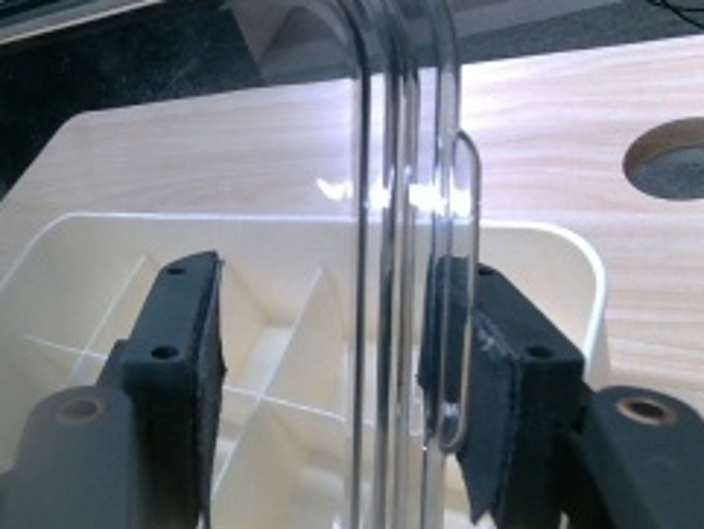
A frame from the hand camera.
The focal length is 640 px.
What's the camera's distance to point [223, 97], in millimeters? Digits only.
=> 136
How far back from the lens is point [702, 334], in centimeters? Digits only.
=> 24.5
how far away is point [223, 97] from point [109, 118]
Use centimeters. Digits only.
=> 4.1
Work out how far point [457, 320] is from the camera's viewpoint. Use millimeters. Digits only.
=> 88
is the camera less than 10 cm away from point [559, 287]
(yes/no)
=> no
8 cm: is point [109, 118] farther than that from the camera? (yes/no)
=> yes
